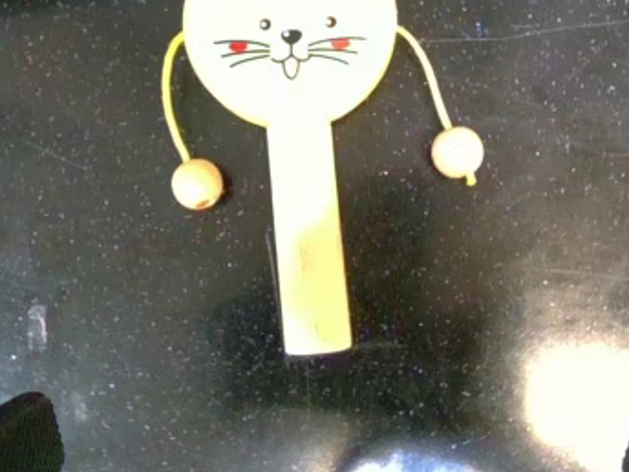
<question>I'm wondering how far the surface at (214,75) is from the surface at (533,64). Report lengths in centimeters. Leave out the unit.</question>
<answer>7.6</answer>
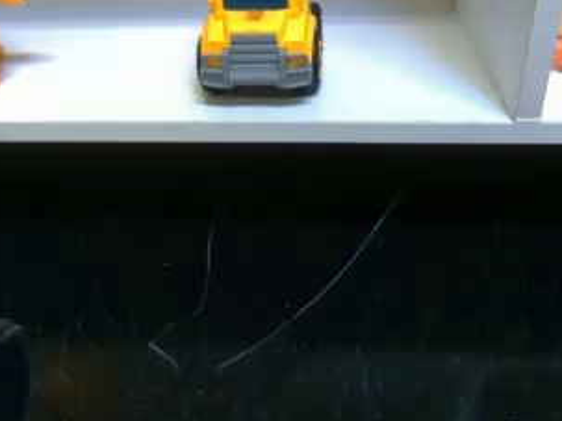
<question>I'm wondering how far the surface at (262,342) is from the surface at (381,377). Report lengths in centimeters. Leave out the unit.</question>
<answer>6.1</answer>
